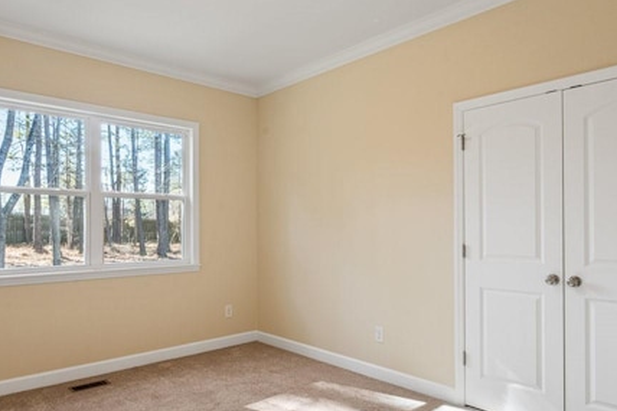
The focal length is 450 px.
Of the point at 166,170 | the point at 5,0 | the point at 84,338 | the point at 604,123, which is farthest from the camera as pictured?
the point at 166,170

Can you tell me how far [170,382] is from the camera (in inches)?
140

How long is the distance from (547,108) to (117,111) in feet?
11.2

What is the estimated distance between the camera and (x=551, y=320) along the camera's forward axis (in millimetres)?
2750

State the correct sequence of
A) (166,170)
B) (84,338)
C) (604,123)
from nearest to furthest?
(604,123) → (84,338) → (166,170)

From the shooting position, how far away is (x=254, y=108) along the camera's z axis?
16.7 ft

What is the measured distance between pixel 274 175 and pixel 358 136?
1209 millimetres

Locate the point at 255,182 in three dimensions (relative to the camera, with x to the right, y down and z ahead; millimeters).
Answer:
(-601, -249, 5052)

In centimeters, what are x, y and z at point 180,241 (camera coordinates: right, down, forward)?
(-131, 38, 451)

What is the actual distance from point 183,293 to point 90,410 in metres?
1.53

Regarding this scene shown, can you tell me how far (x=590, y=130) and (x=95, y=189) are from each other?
3726 millimetres

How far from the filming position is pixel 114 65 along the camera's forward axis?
159 inches

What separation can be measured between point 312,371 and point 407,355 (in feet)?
2.91

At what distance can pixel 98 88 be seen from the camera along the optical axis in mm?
3937

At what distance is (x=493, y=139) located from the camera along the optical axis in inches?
121

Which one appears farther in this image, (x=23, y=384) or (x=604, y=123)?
(x=23, y=384)

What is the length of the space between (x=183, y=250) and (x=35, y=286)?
4.53 ft

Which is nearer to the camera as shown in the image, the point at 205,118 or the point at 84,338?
the point at 84,338

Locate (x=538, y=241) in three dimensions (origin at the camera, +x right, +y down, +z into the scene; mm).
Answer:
(1443, 234, 2837)

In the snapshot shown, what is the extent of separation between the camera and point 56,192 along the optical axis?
145 inches

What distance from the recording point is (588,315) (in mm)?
2607

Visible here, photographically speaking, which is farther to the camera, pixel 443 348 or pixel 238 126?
pixel 238 126

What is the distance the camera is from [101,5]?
10.4ft
